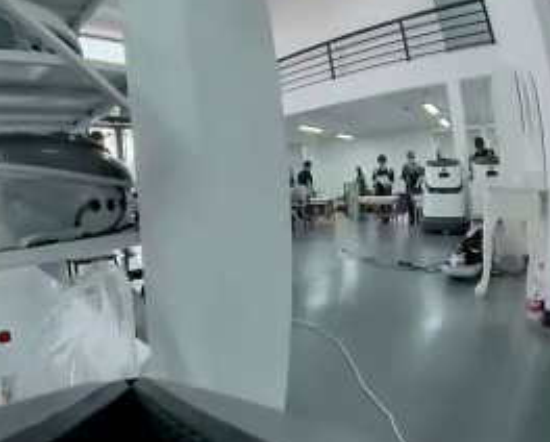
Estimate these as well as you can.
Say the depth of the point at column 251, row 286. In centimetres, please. 61.6
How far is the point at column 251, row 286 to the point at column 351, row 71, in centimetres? 647.5
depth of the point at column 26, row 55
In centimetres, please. 48.6
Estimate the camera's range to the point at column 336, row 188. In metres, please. 7.313
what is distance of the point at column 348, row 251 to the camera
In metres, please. 3.908
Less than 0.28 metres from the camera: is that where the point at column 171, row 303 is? no
